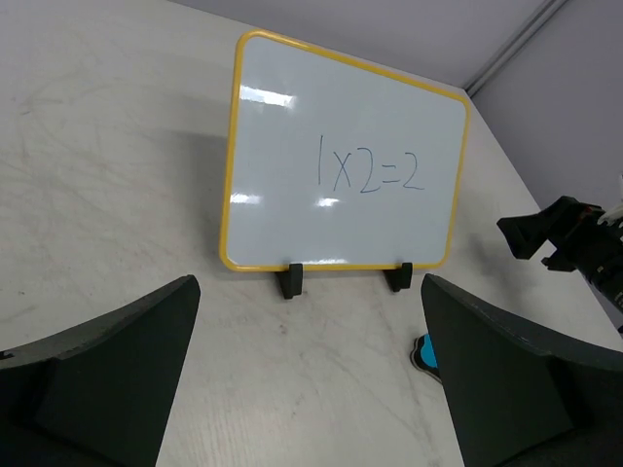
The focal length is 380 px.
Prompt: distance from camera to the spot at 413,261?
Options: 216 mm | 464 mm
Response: 464 mm

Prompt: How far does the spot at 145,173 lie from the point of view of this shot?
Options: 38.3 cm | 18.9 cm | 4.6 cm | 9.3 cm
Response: 38.3 cm

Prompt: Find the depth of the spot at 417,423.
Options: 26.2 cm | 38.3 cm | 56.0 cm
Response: 38.3 cm

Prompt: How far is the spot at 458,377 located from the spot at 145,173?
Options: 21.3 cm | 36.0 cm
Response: 36.0 cm

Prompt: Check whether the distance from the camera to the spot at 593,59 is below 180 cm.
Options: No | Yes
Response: Yes

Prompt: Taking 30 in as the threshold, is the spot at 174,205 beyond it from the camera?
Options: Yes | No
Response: No

